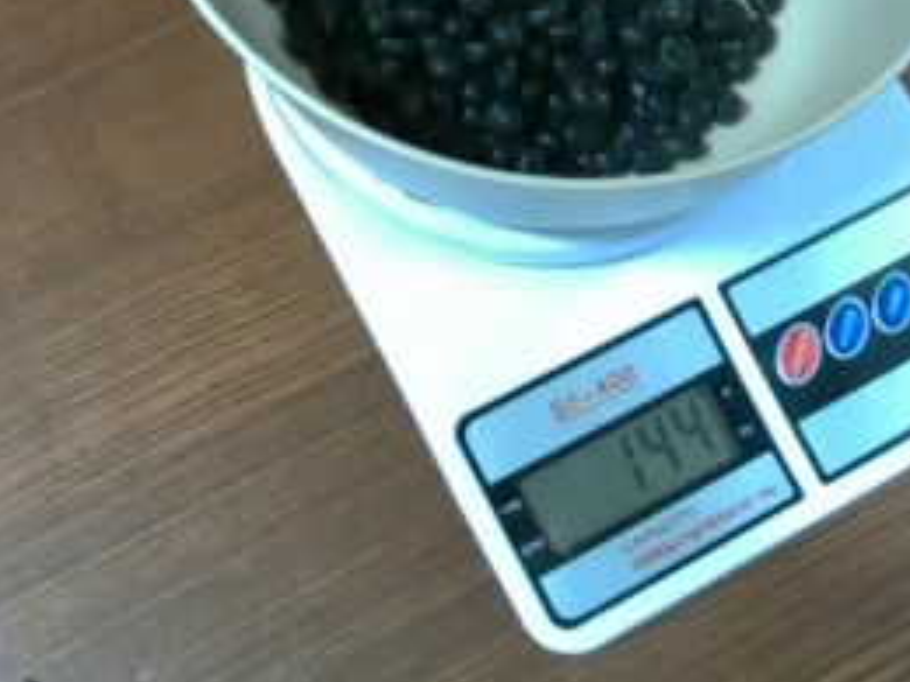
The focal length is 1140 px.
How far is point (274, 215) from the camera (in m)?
0.297
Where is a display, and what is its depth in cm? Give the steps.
Location: (670, 445)
Endpoints: (537, 521), (719, 417)
Size in pixels = √((719 − 537)² + (521 − 417)²) = 210 px
True size ≈ 5.1 cm
Depth = focal length × true size ÷ size in pixels = 1140 × 5.1 ÷ 210 = 27.7 cm
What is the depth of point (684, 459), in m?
0.273
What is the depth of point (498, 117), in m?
0.253
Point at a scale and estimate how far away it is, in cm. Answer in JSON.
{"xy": [680, 379], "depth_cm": 27.6}
